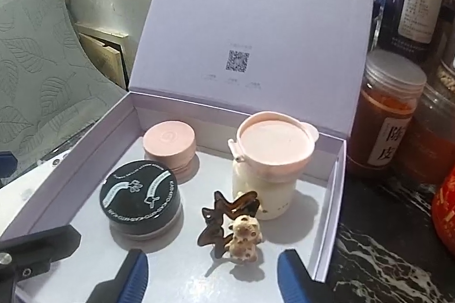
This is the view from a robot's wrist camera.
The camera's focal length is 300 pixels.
In image terms, the vertical direction the bear charm must move to reach the pink cap seen at x=272, y=163 is up.
The vertical direction in the picture that takes the black round jar seen at x=141, y=204 to the pink-lidded jar seen at x=169, y=140 is up.
Which way the black round jar seen at x=141, y=204 moves to reach the bear charm, left or right in the image: right.
Measured against the pink cap seen at x=272, y=163, the pink-lidded jar seen at x=169, y=140 falls to the left in the image.
